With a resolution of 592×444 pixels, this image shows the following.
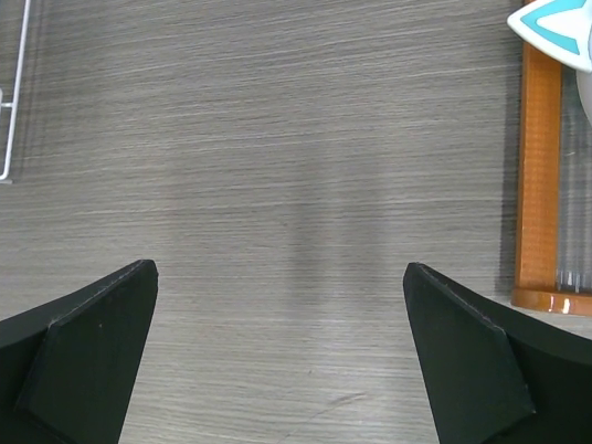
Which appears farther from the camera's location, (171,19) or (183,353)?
(171,19)

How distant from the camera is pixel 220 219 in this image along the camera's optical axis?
0.326 meters

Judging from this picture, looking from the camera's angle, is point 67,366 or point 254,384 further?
point 254,384

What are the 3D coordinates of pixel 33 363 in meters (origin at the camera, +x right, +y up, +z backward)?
(-0.048, -0.026, -0.078)

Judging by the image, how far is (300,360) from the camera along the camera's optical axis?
30.4cm

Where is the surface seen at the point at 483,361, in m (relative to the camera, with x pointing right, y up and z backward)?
(0.039, -0.029, -0.091)

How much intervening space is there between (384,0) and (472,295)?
271 mm

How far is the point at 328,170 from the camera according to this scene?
1.022ft

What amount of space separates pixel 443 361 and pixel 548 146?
20.0 cm

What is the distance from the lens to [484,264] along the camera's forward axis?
0.931ft

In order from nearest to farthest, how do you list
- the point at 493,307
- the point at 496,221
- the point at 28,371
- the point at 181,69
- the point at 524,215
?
1. the point at 28,371
2. the point at 493,307
3. the point at 524,215
4. the point at 496,221
5. the point at 181,69

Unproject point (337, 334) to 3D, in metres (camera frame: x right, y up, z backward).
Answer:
(0.028, -0.077, -0.300)

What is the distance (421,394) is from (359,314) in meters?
0.065

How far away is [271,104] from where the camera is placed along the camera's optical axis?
1.068ft

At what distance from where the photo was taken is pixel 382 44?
0.310 metres

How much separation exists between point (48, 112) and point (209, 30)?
0.161 metres

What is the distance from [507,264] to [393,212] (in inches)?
3.12

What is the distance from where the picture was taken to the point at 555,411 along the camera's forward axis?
0.067 metres

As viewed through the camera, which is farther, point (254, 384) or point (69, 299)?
point (254, 384)

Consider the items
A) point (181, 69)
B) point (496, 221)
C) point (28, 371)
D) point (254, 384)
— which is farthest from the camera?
point (181, 69)

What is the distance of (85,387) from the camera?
98 mm

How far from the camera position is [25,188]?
1.208 ft

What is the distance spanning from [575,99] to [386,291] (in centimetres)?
16.9
